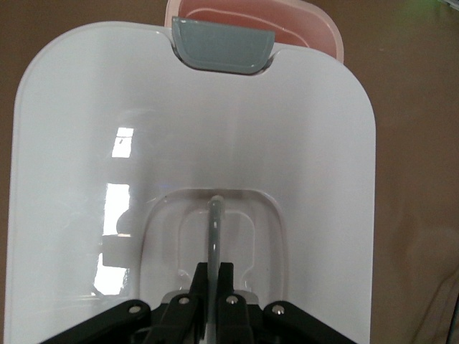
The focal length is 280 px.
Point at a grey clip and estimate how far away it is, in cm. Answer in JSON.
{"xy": [208, 46], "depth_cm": 16.1}
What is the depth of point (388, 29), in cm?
59.4
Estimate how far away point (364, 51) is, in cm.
57.3
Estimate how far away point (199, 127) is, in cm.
17.7
